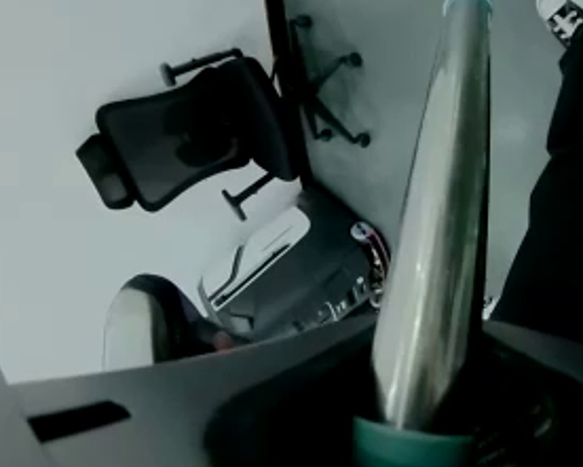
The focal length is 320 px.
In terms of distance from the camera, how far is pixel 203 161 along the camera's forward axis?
1.642 metres

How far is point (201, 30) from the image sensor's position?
140.0 cm

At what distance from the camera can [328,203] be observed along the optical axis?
7.278 ft

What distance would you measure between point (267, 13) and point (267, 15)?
11 mm

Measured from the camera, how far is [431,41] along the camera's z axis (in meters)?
0.807

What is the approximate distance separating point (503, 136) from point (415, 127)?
1.330 ft

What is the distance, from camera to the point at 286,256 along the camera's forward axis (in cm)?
208.2

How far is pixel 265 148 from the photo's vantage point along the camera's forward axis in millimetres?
1421

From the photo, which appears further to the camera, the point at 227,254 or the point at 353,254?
the point at 227,254

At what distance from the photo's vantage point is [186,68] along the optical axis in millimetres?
1201

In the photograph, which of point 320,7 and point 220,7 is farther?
point 220,7

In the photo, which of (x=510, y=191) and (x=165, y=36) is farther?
(x=165, y=36)

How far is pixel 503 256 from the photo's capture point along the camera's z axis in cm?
109.7

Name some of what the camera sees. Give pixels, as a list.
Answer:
- mop handle [442, 163]

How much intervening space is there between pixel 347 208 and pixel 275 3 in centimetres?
132.8

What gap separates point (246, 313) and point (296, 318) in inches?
11.21

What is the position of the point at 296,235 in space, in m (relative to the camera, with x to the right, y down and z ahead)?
(0.032, 0.014, 2.141)

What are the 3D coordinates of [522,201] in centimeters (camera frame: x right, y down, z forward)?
(73.7, -7.4, 85.3)
